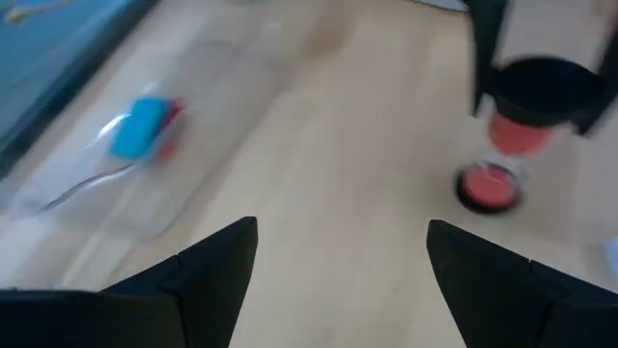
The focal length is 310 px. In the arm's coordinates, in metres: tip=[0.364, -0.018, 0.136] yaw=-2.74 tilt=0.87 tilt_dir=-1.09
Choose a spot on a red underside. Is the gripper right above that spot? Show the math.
Red underside: pixel (519, 135)
Where the gripper would land: (345, 297)
Gap right in the picture: about 0.088 m
Gap up in the picture: about 0.055 m
Picture right, in the arm's axes = (cos(yaw), sin(yaw)) = (cos(-2.74), sin(-2.74)) = (-0.920, -0.391)
Picture up, in the arm's axes = (-sin(yaw), cos(yaw)) = (0.391, -0.920)
Move = gap right * picture right + gap up * picture up = 0.088 * (-0.920, -0.391) + 0.055 * (0.391, -0.920) = (-0.059, -0.085) m
Goal = tip + move = (0.364, -0.018) + (-0.059, -0.085) = (0.305, -0.103) m
Distance to move = sqrt((-0.059)^2 + (-0.085)^2) = 0.103 m
Lined up (within 0.02 m)? 0.103 >= 0.02, so no
